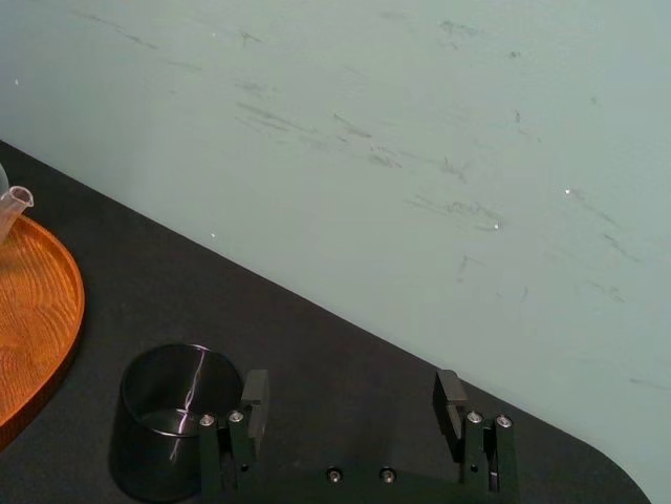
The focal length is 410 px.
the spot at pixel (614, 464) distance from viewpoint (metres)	0.40
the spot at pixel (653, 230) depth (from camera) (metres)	0.35
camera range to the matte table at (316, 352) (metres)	0.38
